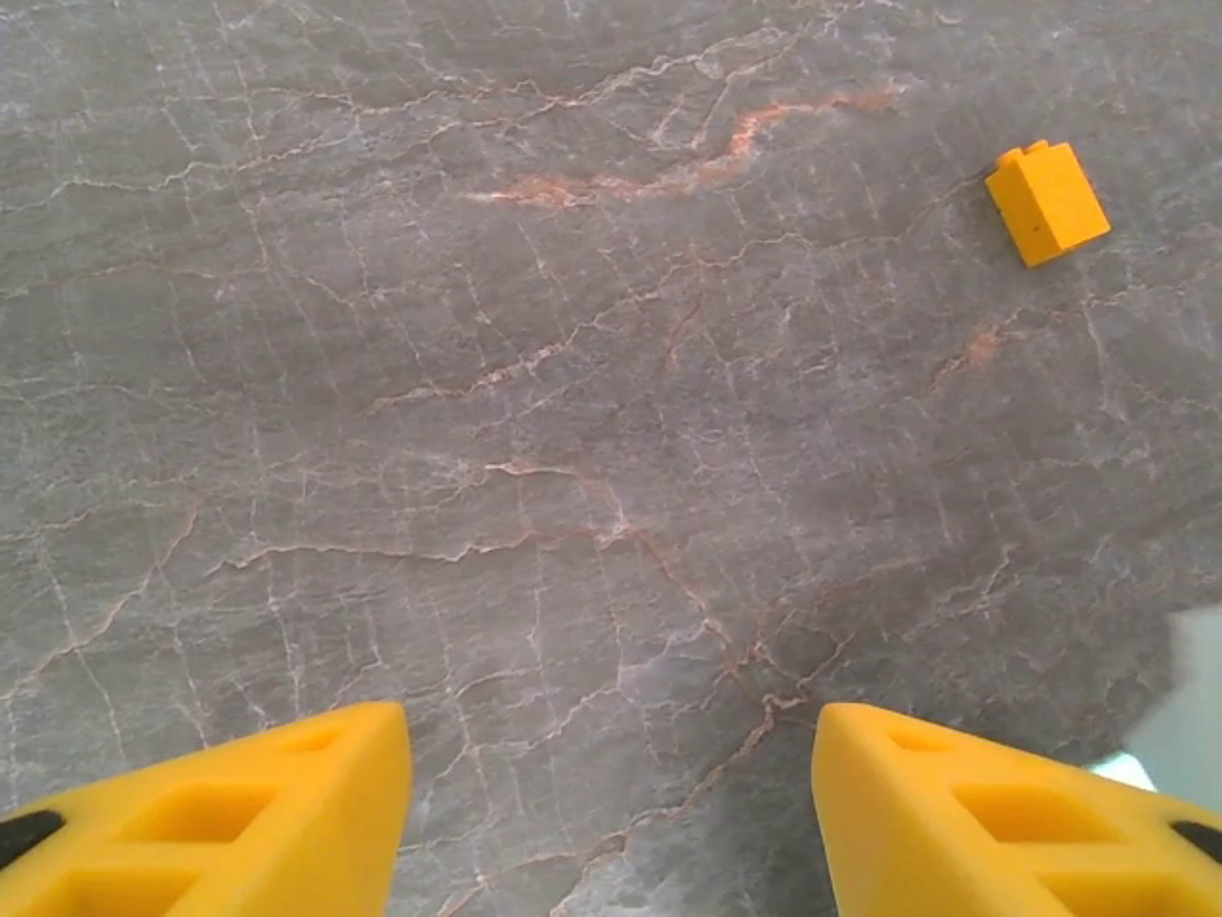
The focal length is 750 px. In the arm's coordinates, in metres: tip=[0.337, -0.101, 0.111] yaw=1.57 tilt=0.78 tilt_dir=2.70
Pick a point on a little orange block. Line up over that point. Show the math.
Little orange block: at (1041, 191)
Where the gripper would land: (460, 693)
Offset right in the image ≈ 0.205 m
Offset up in the image ≈ 0.171 m
Image right, in the arm's axes = (cos(yaw), sin(yaw)) = (cos(1.57), sin(1.57)) = (0.001, 1.000)
Image up, in the arm's axes = (-sin(yaw), cos(yaw)) = (-1.000, 0.001)
Move = offset right × image right + offset up × image up = 0.205 × (0.001, 1.000) + 0.171 × (-1.000, 0.001) = (-0.171, 0.205) m
Goal = tip + move = (0.337, -0.101) + (-0.171, 0.205) = (0.166, 0.104) m
Length of the move = √((-0.171)² + 0.205²) = 0.267 m
Lined up already (within 0.02 m)? 0.267 ≥ 0.02, so no
